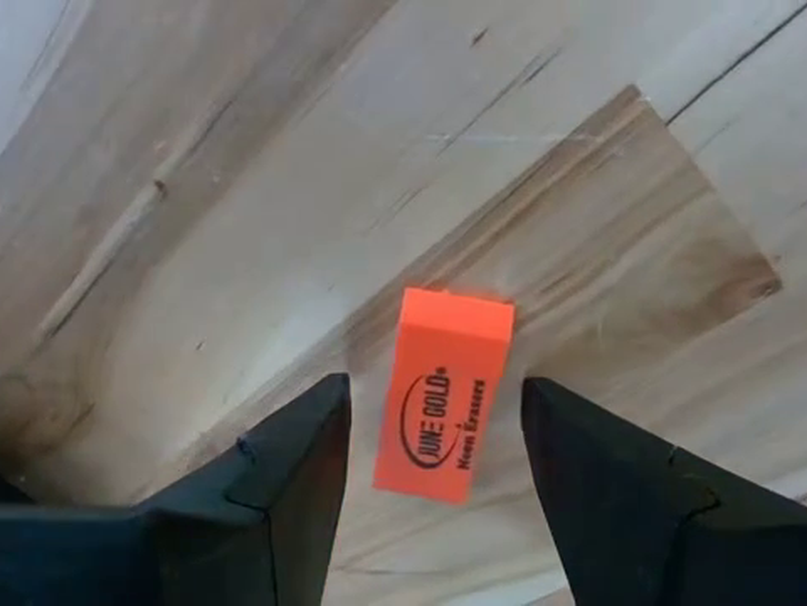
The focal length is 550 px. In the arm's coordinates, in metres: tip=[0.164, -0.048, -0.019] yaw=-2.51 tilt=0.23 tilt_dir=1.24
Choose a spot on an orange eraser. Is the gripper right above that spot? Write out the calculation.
Orange eraser: pixel (449, 345)
Going straight down, the gripper lands at: (449, 403)
Error right in the picture ≈ 0.000 m
Error up in the picture ≈ 0.014 m
Picture right, in the arm's axes = (cos(yaw), sin(yaw)) = (cos(-2.51), sin(-2.51)) = (-0.807, -0.590)
Picture up, in the arm's axes = (-sin(yaw), cos(yaw)) = (0.590, -0.807)
Move = error right * picture right + error up * picture up = 0.000 * (-0.807, -0.590) + 0.014 * (0.590, -0.807) = (0.008, -0.011) m
Target = tip + move = (0.164, -0.048) + (0.008, -0.011) = (0.172, -0.059) m
Distance to move = sqrt(0.008^2 + (-0.011)^2) = 0.014 m
Lined up (within 0.02 m)? 0.014 < 0.02, so yes
